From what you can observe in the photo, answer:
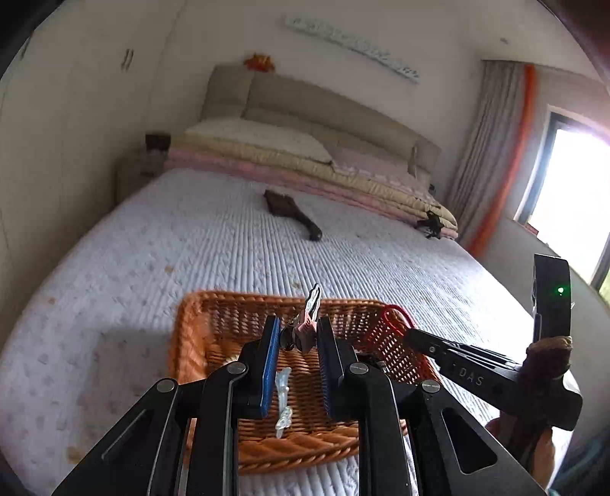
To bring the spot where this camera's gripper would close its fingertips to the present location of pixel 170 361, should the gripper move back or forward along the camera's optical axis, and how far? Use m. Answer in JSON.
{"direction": "forward", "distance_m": 0.032}

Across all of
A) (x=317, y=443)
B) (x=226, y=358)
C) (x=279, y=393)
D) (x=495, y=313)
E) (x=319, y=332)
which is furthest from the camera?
(x=495, y=313)

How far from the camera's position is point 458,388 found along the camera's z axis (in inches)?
11.56

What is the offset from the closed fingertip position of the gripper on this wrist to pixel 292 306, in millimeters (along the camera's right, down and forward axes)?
(-8, 19, 150)

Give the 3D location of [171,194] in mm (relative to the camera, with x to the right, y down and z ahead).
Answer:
(-372, -193, 591)

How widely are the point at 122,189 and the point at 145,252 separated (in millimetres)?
1338

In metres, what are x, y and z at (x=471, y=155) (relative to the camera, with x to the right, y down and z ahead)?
(1.670, -1.034, 1.666)

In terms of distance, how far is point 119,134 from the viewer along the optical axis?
101.3cm

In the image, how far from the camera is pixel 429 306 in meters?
0.509

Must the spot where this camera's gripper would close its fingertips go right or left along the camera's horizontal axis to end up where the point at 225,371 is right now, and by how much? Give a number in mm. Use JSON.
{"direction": "left", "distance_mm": 25}

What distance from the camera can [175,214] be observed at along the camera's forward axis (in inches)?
19.75

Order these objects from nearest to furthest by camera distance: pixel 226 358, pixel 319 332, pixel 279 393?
pixel 319 332
pixel 279 393
pixel 226 358

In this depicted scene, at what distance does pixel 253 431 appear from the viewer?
0.177 m

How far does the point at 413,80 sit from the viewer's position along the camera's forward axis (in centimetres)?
134.9

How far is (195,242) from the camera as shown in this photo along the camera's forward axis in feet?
1.414

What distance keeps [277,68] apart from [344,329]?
1.760 meters

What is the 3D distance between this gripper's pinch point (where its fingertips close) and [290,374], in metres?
0.149

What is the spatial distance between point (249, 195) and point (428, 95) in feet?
6.227

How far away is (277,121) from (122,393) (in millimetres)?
1575

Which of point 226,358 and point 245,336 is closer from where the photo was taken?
point 226,358

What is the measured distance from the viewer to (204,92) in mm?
1268

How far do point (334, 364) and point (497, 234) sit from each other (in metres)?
2.164

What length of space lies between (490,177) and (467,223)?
49.7cm

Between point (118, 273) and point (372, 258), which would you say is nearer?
point (118, 273)

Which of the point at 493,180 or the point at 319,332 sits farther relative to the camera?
the point at 493,180

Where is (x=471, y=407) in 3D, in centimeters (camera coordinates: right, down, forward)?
(28.6, 24.4, 25.8)

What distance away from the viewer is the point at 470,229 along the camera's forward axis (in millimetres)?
1701
